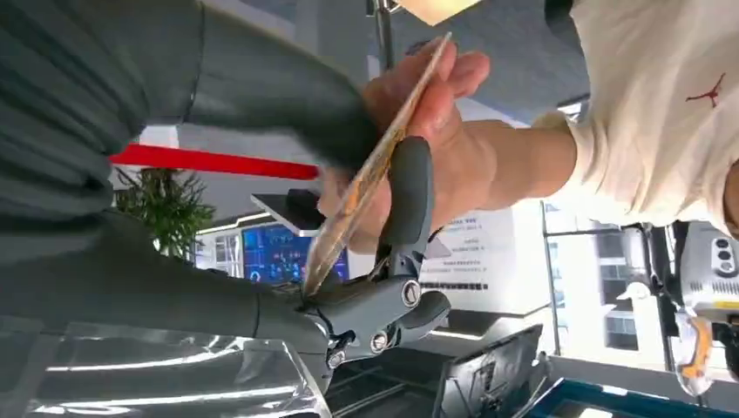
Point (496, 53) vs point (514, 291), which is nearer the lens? point (496, 53)
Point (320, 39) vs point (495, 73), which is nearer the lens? point (320, 39)
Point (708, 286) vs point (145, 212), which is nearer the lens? point (708, 286)
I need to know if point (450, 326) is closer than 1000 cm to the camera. yep
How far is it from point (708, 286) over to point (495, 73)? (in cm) 175 cm
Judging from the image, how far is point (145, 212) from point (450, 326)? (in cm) 387 cm
